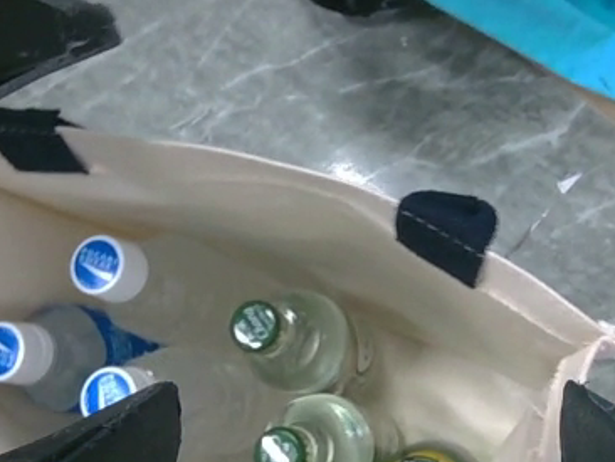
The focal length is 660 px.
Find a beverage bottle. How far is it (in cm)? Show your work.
Location: (46, 353)
Endpoints: (37, 404), (83, 308)
Size in pixels = √((83 - 37)² + (404 - 308)²) = 106 px
True size ≈ 5.6 cm
Depth = focal length · true size / size in pixels = 660 · 5.6 / 106 = 34.9 cm
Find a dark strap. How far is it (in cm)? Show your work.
Location: (449, 227)
Endpoints: (397, 215), (486, 246)
Size in pixels = √((486 - 397)² + (246 - 215)²) = 94 px
True size ≈ 3.6 cm
Depth = focal length · true size / size in pixels = 660 · 3.6 / 94 = 25.3 cm
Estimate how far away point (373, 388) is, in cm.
49.1
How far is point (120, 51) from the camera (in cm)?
58.7
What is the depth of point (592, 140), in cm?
49.0
